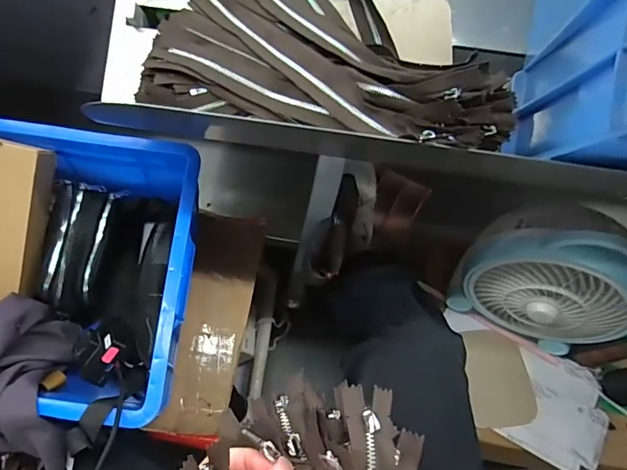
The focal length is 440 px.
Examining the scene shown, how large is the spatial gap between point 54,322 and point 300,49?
47.6cm

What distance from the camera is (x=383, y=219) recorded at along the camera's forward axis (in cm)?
93.0

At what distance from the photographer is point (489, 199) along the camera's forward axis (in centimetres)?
87.1

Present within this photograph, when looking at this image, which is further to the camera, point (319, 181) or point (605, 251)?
point (319, 181)

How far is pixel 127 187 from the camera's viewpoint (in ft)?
2.173

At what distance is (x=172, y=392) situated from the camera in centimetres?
64.9

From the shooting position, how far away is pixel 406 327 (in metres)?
0.454

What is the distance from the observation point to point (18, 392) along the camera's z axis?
42.9cm

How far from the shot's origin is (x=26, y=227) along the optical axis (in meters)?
0.529

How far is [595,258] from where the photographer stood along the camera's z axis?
54.9 centimetres

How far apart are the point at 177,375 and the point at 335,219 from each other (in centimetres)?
34.9

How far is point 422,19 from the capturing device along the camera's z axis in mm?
514

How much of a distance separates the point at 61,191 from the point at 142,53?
0.244 metres

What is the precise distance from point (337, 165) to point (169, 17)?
0.275 m

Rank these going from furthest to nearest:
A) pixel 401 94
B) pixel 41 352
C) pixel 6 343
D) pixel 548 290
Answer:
pixel 548 290 > pixel 41 352 > pixel 6 343 > pixel 401 94

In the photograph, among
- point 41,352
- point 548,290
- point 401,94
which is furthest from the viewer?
point 548,290

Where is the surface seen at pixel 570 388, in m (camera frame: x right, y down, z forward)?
(0.388, 0.238, 0.714)

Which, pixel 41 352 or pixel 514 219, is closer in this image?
pixel 41 352

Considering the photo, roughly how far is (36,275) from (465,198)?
756 millimetres

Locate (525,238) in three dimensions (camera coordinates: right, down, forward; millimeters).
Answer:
(257, 6, 578)

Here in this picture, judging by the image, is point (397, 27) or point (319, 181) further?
point (319, 181)

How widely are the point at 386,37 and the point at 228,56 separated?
0.175 m

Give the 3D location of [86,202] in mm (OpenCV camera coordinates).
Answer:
(-333, -47, 601)
